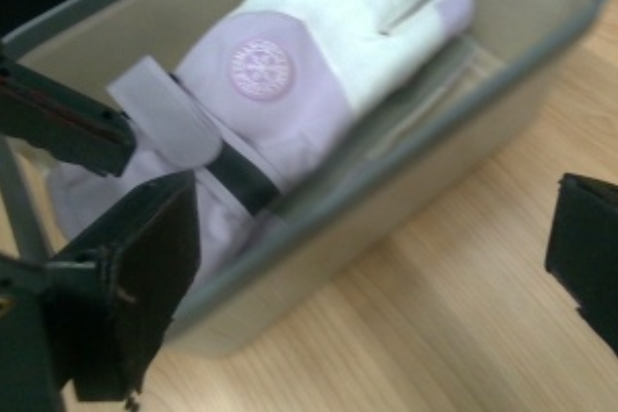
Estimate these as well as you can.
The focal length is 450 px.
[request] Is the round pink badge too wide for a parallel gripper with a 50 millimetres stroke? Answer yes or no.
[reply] No
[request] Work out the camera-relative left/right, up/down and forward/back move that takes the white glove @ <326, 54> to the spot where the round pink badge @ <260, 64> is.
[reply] 31 millimetres left; 6 millimetres down; 6 millimetres back
